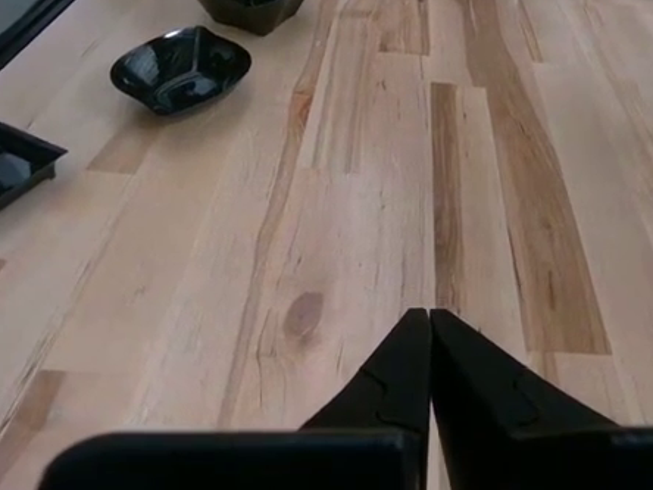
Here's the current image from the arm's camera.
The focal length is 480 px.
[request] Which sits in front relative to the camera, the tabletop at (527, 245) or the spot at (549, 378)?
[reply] the spot at (549, 378)
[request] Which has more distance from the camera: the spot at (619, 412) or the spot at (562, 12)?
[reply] the spot at (562, 12)
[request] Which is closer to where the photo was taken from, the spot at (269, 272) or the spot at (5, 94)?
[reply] the spot at (269, 272)
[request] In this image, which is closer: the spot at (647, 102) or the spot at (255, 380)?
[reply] the spot at (255, 380)
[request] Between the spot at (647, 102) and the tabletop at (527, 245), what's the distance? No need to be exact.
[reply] 21 centimetres
